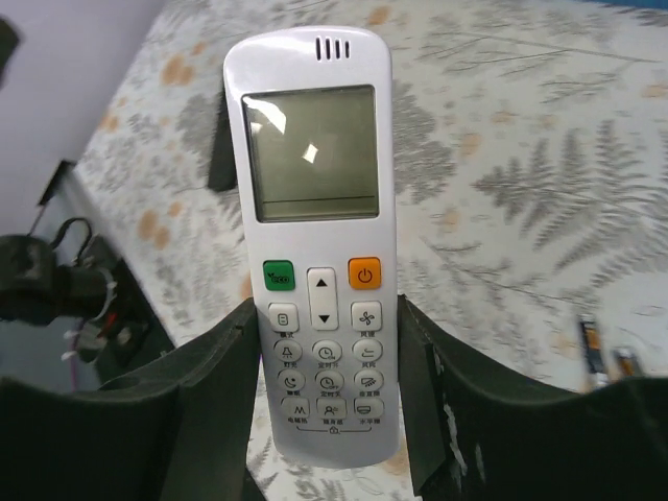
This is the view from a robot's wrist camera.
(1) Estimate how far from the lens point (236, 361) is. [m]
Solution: From the lens, point (236, 361) is about 0.089 metres away.
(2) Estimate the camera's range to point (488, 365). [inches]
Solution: The distance from the camera to point (488, 365) is 3.4 inches.
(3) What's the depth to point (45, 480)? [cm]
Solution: Point (45, 480) has a depth from the camera of 3.0 centimetres.
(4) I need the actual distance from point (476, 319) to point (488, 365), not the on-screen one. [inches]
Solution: The segment joining point (476, 319) and point (488, 365) has a length of 7.8 inches.
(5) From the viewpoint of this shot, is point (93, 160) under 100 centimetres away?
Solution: Yes
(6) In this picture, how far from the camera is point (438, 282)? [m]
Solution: Seen from the camera, point (438, 282) lies at a depth of 0.292 metres.
